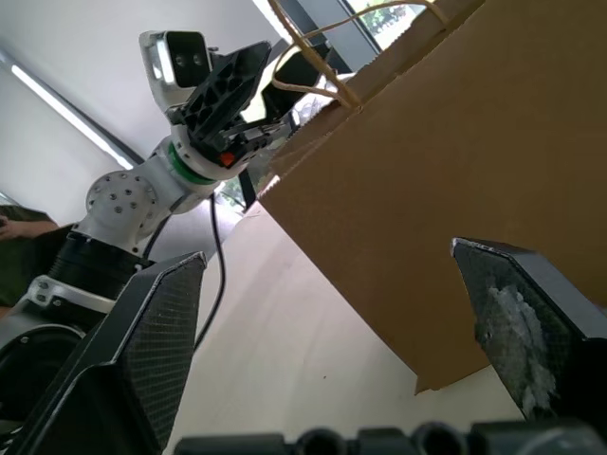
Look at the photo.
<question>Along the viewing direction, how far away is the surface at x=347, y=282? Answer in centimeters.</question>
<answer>About 18.0 centimeters</answer>
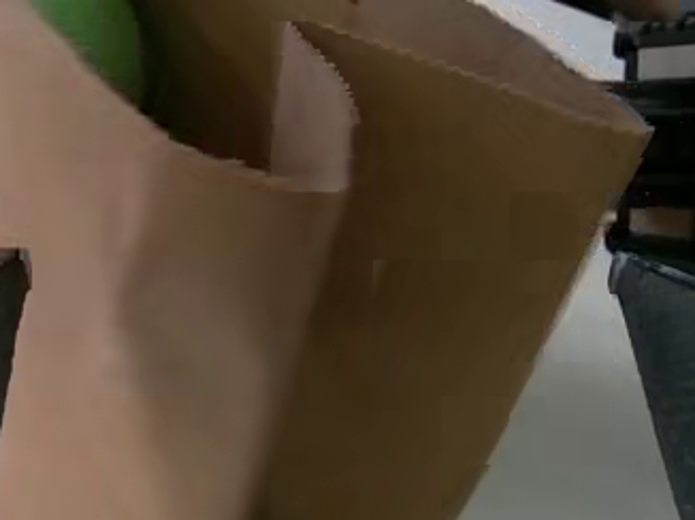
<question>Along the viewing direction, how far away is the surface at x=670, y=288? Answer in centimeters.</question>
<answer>About 9.6 centimeters</answer>
